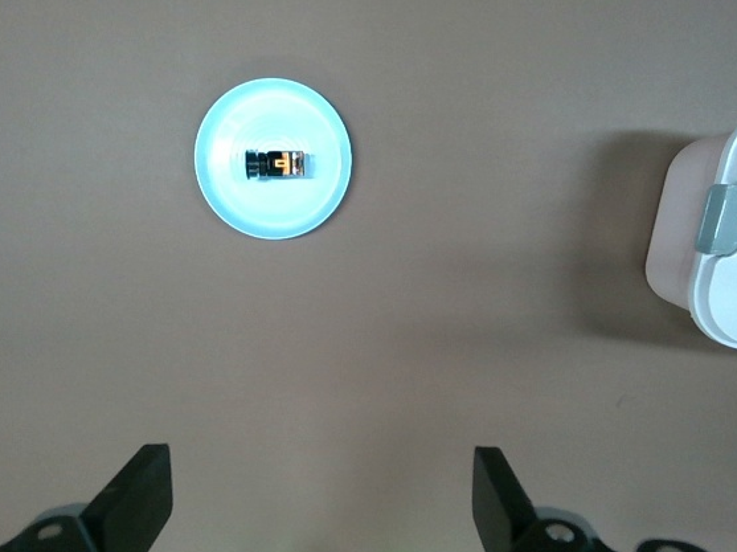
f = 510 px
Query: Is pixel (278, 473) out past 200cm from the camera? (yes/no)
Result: No
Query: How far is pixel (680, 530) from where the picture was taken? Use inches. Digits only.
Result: 27.8
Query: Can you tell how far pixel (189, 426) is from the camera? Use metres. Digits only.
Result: 0.675
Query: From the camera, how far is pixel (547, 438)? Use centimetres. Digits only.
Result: 68.2
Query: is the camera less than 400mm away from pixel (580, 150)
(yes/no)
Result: No
